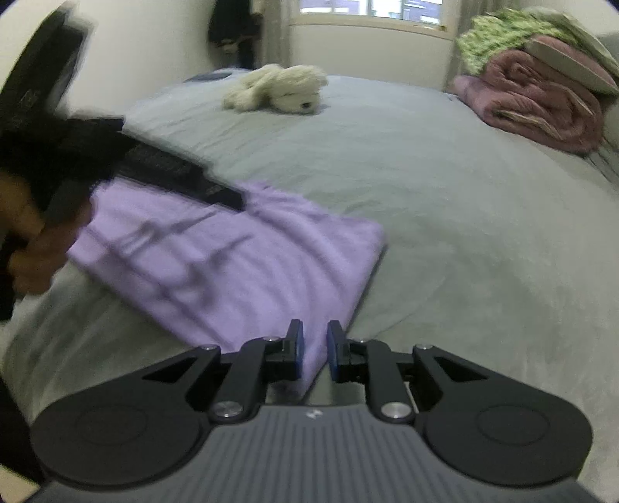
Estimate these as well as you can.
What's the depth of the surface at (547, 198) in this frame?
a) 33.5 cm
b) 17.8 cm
a
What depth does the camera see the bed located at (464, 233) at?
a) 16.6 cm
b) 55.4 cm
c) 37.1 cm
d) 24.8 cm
d
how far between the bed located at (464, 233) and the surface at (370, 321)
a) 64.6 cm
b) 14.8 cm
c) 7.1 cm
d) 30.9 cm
b
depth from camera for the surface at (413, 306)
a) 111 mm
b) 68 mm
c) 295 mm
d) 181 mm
d
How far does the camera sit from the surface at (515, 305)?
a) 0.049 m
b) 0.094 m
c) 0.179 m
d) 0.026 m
c
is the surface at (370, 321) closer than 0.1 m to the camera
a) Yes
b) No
b
